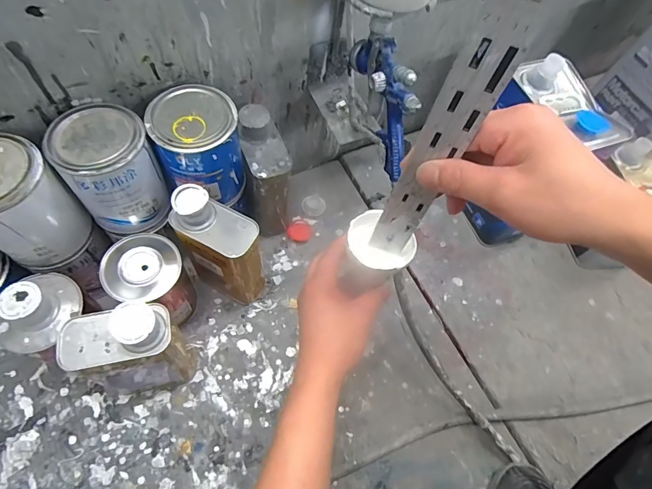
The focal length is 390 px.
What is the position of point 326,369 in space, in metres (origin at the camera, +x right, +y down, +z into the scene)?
(0.000, 0.107, 0.334)

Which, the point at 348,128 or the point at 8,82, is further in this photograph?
the point at 348,128

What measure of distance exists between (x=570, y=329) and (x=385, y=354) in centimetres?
34.6

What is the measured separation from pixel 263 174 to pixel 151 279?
20.8 centimetres

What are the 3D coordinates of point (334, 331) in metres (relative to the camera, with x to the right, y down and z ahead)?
(0.007, 0.080, 0.354)

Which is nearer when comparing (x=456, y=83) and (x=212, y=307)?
(x=456, y=83)

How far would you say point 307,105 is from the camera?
2.152 feet

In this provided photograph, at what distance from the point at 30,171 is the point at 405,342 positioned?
1.831 feet

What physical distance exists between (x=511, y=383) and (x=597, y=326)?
8.02 inches

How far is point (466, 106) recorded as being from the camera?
238 mm

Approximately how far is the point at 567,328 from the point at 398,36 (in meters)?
0.576

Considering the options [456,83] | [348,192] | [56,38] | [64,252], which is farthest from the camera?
[348,192]

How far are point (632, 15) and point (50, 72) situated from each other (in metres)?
1.163

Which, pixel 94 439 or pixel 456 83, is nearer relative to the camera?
pixel 456 83

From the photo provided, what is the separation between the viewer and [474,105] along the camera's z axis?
0.236 meters

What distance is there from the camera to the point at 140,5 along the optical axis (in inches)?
16.33

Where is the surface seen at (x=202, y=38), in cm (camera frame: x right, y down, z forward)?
(-15.0, -25.0, 47.6)

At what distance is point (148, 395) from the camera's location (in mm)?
565

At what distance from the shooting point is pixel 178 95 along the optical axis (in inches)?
19.38

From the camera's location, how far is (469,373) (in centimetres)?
63.7

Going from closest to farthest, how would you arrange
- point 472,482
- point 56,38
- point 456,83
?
1. point 456,83
2. point 56,38
3. point 472,482

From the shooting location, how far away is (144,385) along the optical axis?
1.865 feet

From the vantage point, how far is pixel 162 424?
55.0cm
